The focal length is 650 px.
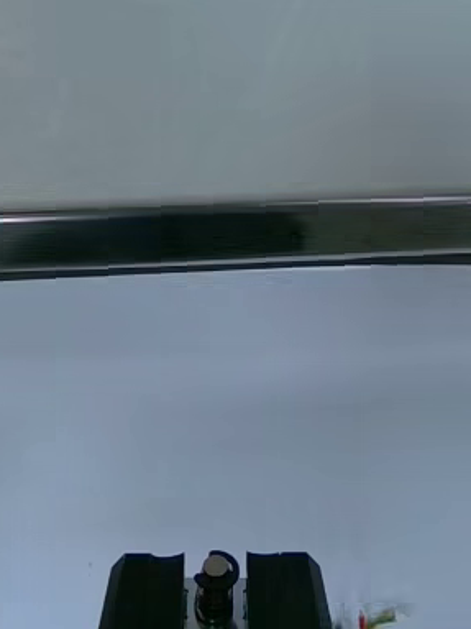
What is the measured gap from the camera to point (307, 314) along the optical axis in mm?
172

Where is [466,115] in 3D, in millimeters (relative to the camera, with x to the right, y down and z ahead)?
(59, -51, 162)

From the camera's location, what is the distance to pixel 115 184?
15.6 centimetres

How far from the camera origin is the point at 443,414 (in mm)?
190

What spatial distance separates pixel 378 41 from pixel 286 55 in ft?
0.075

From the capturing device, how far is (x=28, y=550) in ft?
0.610

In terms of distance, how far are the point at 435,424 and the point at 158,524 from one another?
0.085 m

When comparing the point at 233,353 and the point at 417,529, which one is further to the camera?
the point at 417,529

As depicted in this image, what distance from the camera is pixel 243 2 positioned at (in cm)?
14.6

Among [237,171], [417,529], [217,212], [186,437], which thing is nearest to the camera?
[217,212]

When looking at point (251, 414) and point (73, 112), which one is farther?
point (251, 414)

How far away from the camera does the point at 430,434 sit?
0.191 metres

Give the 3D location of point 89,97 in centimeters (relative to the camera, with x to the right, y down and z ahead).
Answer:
(-3.4, -5.1, 14.9)

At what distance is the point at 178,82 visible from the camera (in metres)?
0.150

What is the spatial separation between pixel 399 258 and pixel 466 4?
0.211 feet

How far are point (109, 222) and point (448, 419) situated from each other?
0.384 ft

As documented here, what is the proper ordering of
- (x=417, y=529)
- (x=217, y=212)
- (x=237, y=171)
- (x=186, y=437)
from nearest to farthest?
(x=217, y=212) → (x=237, y=171) → (x=186, y=437) → (x=417, y=529)

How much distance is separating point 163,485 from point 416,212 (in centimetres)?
10.3

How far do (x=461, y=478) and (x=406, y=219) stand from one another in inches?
3.82

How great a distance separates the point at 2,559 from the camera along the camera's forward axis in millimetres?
186

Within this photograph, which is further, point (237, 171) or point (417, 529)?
point (417, 529)

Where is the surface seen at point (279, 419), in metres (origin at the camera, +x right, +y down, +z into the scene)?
(0.012, 0.029, 0.183)

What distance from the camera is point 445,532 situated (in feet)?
0.673
